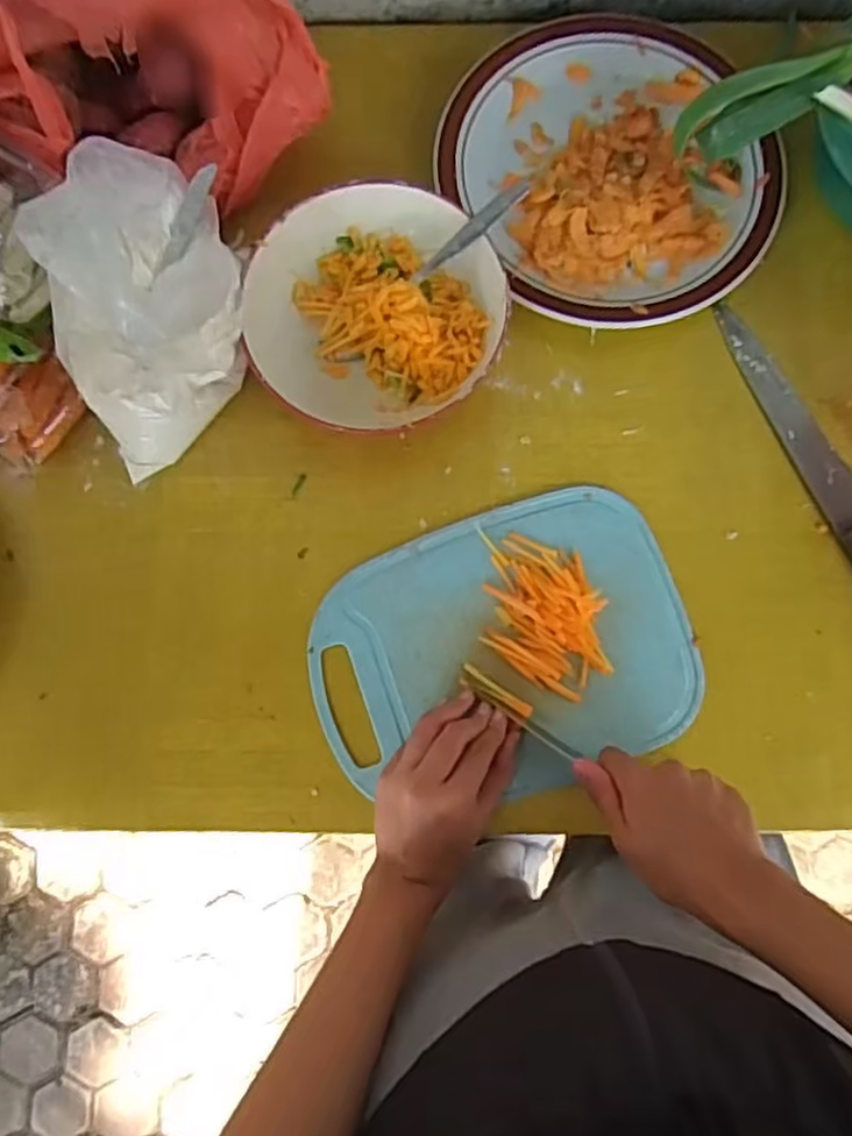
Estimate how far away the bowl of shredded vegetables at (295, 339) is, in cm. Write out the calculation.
Opposite edges: (240, 307), (509, 307)
True size ≈ 18.4 cm
Size in the image = 509 − 240 = 269 px
Focal length ≈ 780 px
Depth = focal length × true size / size in the image = 780 × 18.4 / 269 = 53.4 cm
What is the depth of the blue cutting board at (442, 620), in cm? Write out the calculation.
Opposite edges: (311, 695), (682, 602)
True size ≈ 25.4 cm
Size in the image = √((682 − 311)² + (695 − 602)²) = 382 px
Depth = focal length × true size / size in the image = 780 × 25.4 / 382 = 51.9 cm
